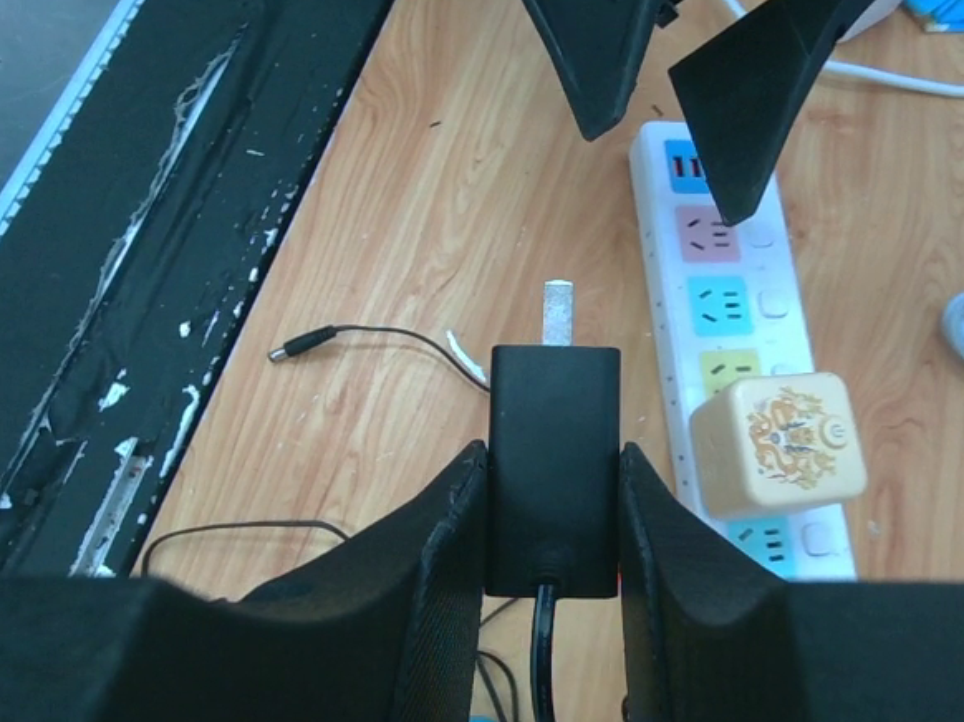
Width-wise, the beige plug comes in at 0.072 m.
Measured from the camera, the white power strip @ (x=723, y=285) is 0.383 m away.
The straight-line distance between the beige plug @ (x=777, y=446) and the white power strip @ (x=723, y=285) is 0.115 m.
